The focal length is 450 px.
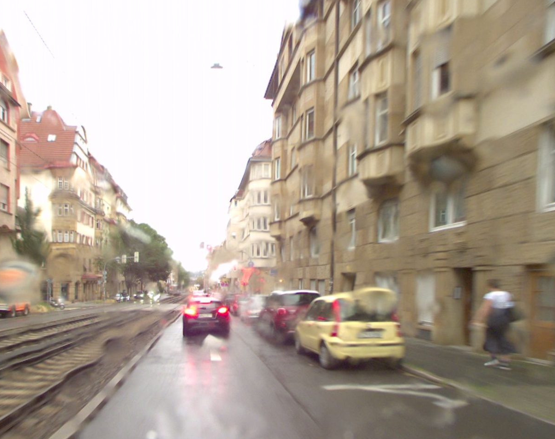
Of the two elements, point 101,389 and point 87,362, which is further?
point 87,362

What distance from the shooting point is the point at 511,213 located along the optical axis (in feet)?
36.6

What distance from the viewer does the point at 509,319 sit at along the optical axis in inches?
363

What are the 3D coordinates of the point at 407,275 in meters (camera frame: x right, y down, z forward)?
(4.04, 1.87, 15.31)

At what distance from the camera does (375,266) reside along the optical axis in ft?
60.2

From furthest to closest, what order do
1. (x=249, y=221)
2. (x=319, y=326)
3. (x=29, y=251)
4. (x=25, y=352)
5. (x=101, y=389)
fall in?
(x=249, y=221)
(x=29, y=251)
(x=25, y=352)
(x=319, y=326)
(x=101, y=389)

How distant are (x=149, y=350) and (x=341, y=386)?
5.93 metres

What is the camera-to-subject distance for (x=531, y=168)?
10656 mm

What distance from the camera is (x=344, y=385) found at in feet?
24.5

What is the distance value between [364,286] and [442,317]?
6193 mm

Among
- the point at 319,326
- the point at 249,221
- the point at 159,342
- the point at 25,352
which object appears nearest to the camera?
the point at 319,326

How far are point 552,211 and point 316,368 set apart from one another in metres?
5.45

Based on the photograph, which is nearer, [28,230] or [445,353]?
[445,353]

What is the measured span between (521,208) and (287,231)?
25545mm

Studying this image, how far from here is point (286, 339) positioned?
1461cm

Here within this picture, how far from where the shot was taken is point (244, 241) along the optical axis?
67194mm

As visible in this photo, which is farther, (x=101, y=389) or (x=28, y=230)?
(x=28, y=230)

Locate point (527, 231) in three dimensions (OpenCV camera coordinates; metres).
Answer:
(5.09, 0.35, 10.60)

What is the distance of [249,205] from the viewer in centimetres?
6435

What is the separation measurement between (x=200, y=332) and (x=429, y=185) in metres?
8.54

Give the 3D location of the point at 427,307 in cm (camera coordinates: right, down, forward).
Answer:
(448, 276, 1462)

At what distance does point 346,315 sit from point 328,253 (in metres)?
13.4

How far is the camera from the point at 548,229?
10.0m
